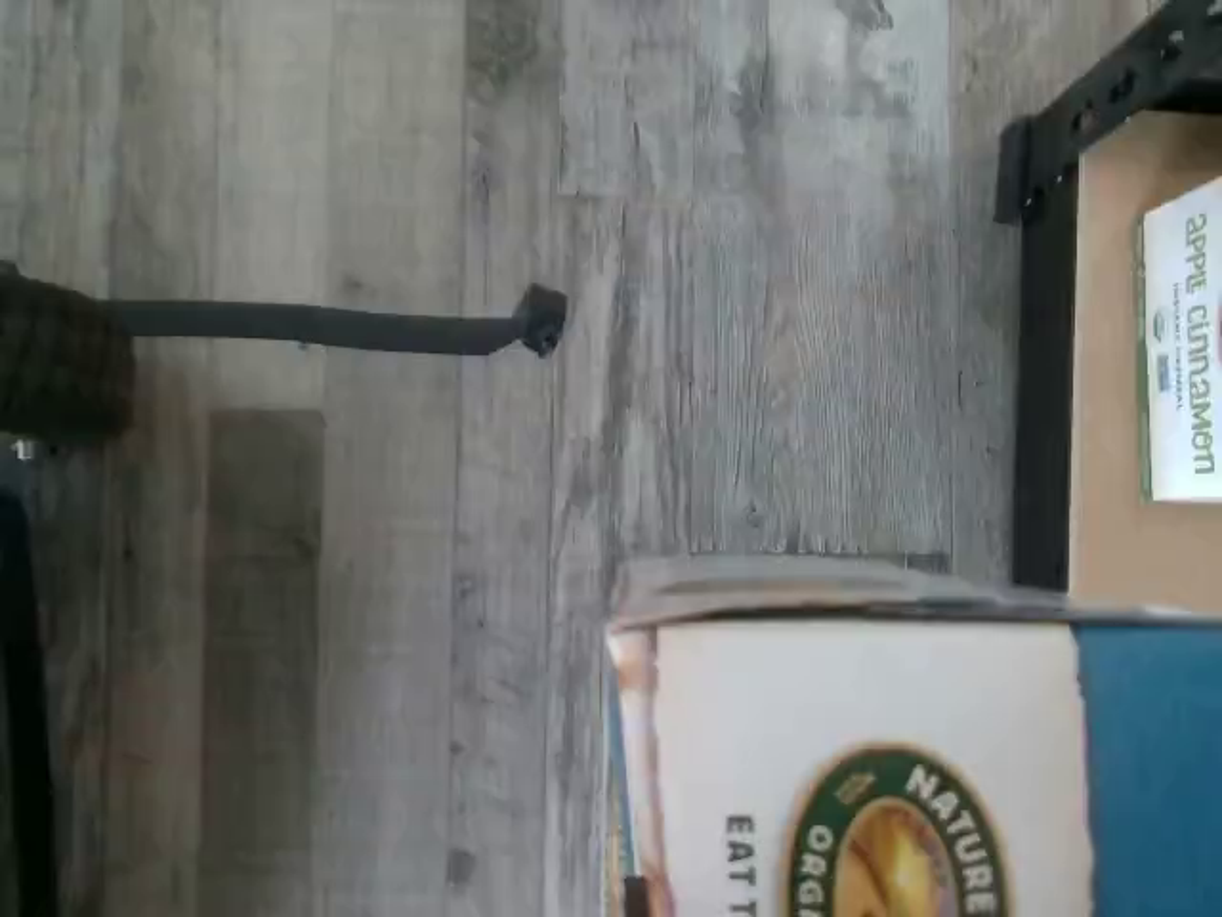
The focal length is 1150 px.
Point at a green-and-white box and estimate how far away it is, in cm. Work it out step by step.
Position in the image: (1177, 234)
Edges: (1179, 197), (1179, 501)
Apparent size = 501 - 197 = 304 px
Physical size ≈ 12.4 cm
Distance = focal length · physical size / apparent size = 1150 · 12.4 / 304 = 46.9 cm
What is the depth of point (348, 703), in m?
0.57
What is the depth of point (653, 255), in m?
0.58
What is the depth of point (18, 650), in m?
0.55
